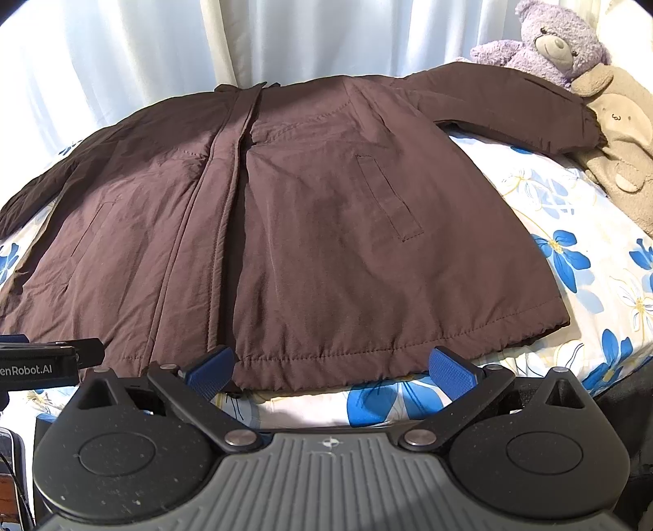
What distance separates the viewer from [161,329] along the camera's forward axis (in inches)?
7.59

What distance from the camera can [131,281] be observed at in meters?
0.22

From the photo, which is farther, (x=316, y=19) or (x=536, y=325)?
(x=316, y=19)

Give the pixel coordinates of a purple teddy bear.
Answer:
[547, 45]

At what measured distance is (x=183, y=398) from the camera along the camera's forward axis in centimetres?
6.7

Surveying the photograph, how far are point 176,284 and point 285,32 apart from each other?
62.7 cm

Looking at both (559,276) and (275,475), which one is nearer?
(275,475)

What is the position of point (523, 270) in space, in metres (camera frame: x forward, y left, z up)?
(0.204, -0.147, 0.005)

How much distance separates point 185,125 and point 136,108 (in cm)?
38.2

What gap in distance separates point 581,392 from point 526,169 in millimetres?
382

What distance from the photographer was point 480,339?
184mm

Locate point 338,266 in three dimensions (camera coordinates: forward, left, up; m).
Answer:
(0.222, -0.003, 0.007)

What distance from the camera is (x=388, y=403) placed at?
0.18 meters

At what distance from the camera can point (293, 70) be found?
1.963ft

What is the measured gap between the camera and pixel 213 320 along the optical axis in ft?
0.64

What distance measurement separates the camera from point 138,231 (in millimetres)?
259

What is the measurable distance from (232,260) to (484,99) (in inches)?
19.39

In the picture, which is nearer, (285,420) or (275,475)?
(275,475)
